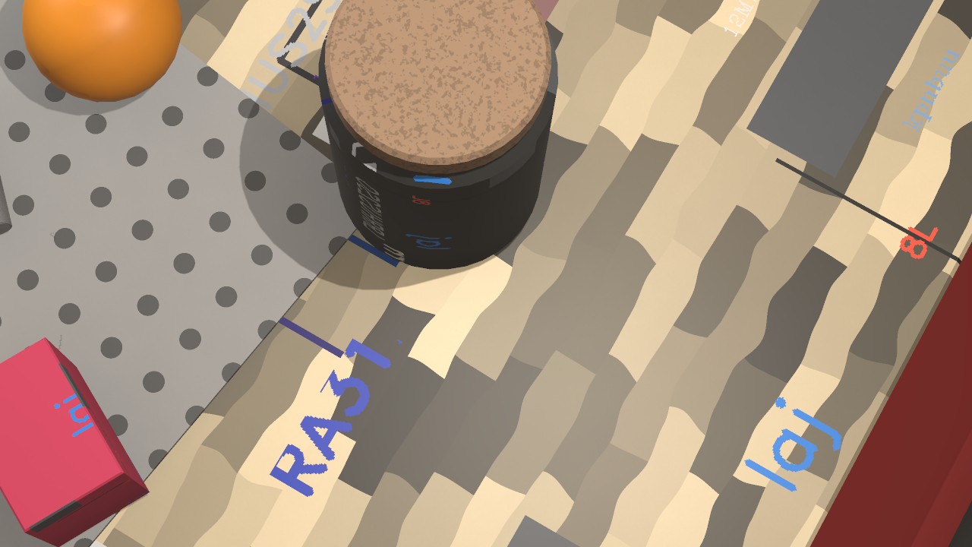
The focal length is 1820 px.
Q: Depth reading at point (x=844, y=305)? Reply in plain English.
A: The depth of point (x=844, y=305) is 79.0 cm.
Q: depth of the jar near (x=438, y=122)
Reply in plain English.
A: The depth of the jar near (x=438, y=122) is 64.6 cm.
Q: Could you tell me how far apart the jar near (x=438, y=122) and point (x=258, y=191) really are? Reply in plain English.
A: Point (x=258, y=191) lies at a distance from the jar near (x=438, y=122) of about 17.0 cm.
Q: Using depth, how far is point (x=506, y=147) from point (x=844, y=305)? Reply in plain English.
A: The direct distance between point (x=506, y=147) and point (x=844, y=305) works out to 21.1 cm.
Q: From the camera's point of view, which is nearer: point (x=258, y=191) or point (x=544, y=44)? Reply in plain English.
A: Point (x=258, y=191) and point (x=544, y=44) differ in depth, and the closer of them is point (x=544, y=44).
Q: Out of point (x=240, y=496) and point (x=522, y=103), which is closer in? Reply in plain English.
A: Comparing point (x=240, y=496) and point (x=522, y=103), the smaller distance from the camera belongs to point (x=522, y=103).
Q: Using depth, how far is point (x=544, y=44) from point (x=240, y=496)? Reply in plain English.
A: The distance separating point (x=544, y=44) and point (x=240, y=496) is roughly 24.2 cm.
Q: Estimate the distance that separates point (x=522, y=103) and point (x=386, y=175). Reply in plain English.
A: The straight-line distance between point (x=522, y=103) and point (x=386, y=175) is 5.7 cm.
